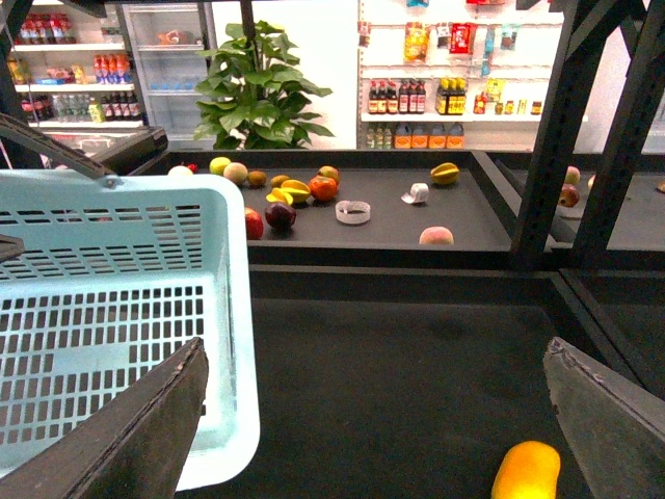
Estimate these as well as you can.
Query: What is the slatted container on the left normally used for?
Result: Holding and carrying items
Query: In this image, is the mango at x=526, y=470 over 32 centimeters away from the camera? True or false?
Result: true
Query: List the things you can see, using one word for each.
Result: basket, fruit, plant, bottles, shelves, counter, packets, gripper
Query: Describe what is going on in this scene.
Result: A gripper is held over a dark surface in what looks like a shop, with a pale slatted basket on the left and a yellow-orange fruit at the lower right. Further back, assorted fruits and a few other small items sit on a dark counter. Behind them are a leafy green plant and lit shelves of bottles and packets.
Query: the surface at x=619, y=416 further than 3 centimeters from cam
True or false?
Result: true
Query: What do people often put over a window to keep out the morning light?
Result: Curtains or blinds
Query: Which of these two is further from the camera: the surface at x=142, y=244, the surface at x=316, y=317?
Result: surface at x=316, y=317
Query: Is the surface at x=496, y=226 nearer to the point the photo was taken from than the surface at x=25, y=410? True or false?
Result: false
